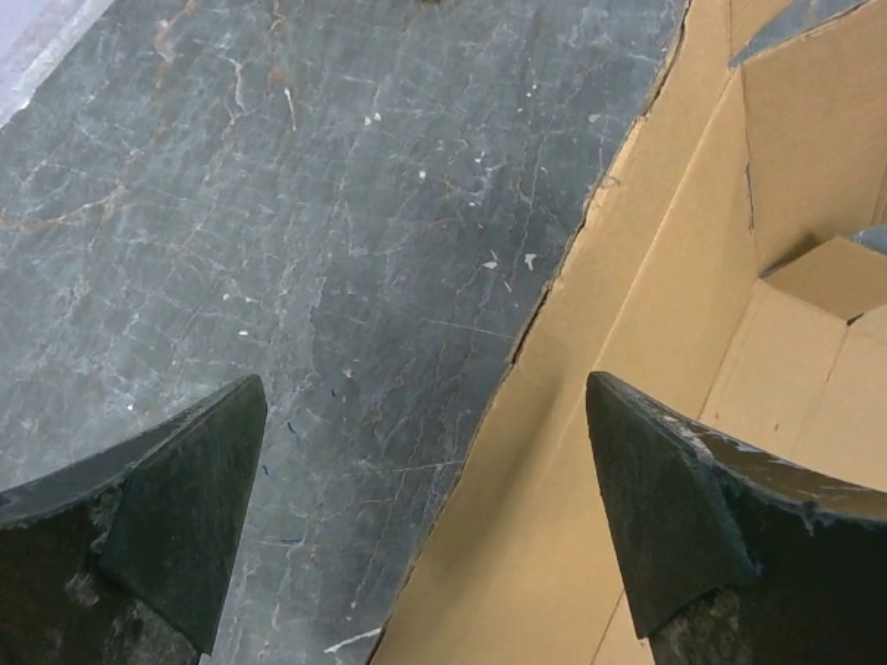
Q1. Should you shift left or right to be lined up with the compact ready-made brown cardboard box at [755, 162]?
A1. I'd say right.

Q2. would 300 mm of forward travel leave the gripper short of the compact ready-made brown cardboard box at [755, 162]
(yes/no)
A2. No

